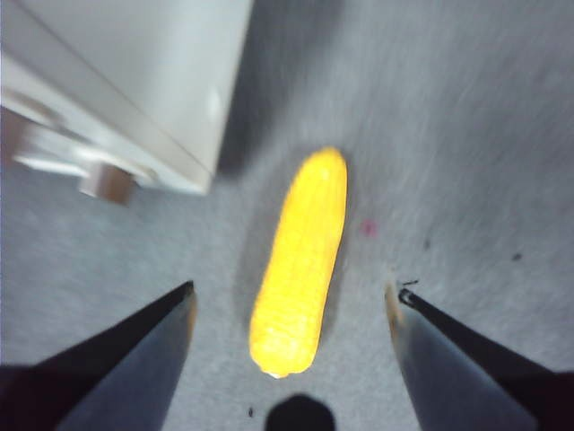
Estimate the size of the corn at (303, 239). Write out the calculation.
Real size ~ 13.6 cm
Edge pixels: (274, 377), (324, 148)
Size in the image = sqrt((324 - 274)**2 + (377 - 148)**2) = 234 px
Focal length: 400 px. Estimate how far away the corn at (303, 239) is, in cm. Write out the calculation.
Depth = focal length * real size / size in the image = 400 * 13.6 / 234 = 23.2 cm
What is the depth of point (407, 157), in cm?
26.3
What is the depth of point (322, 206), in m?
0.23
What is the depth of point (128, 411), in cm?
8.6
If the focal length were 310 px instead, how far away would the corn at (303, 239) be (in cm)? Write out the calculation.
Depth = focal length * real size / size in the image = 310 * 13.6 / 234 = 18.0 cm
